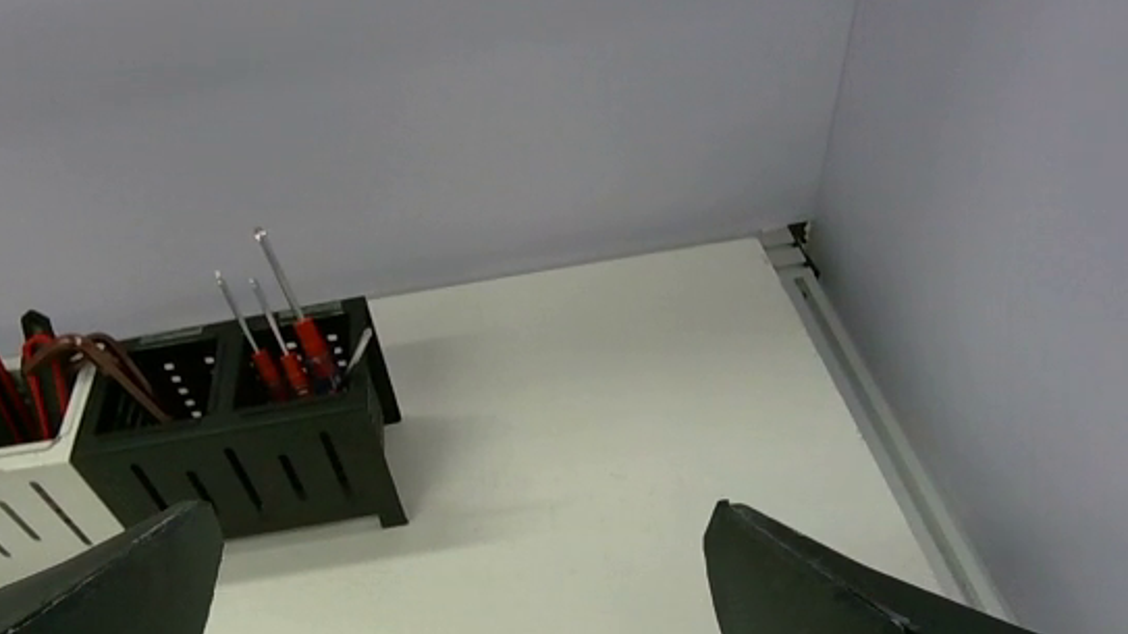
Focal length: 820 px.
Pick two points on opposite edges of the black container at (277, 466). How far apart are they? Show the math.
Physical size ≈ 23.7 cm
Opposite edges: (78, 438), (399, 419)
Size in pixels = √((399 - 78)² + (438 - 419)²) = 322 px
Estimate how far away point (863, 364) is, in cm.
63.8
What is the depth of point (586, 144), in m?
0.69
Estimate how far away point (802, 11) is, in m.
0.61
